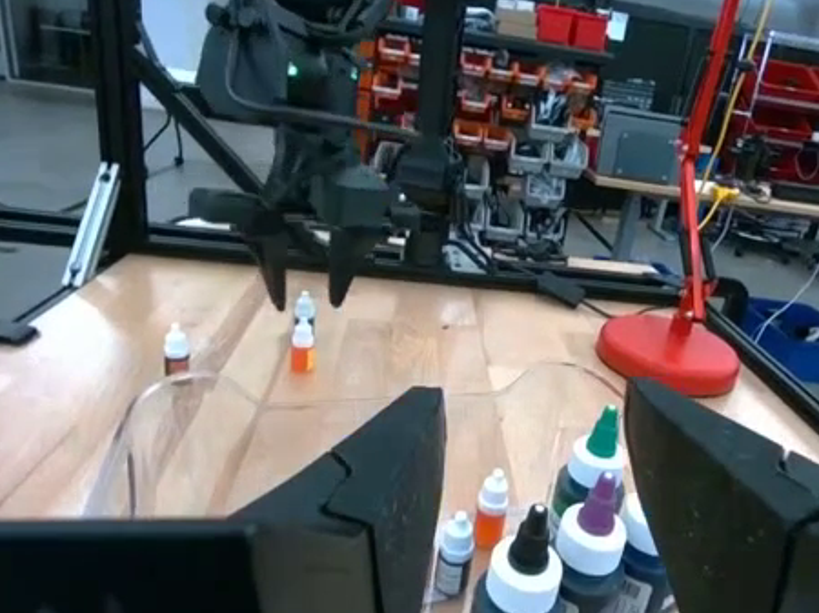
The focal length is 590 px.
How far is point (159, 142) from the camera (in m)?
3.68
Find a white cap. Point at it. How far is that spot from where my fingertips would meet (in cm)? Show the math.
Where the fingertips would meet: at (537, 399), depth ≈ 10.9 cm
White cap: at (459, 530), depth ≈ 30.4 cm
Ahead = object depth - fingertip depth = 30.4 - 10.9 = 19.5 cm
Right of the fingertips ≈ -2.1 cm
Down from the fingertips ≈ 10.1 cm
Distance = √(ahead² + right² + down²) = √(19.5² + (-2.1)² + 10.1²) = 22.1 cm
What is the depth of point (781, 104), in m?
3.48
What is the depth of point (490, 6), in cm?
232.9
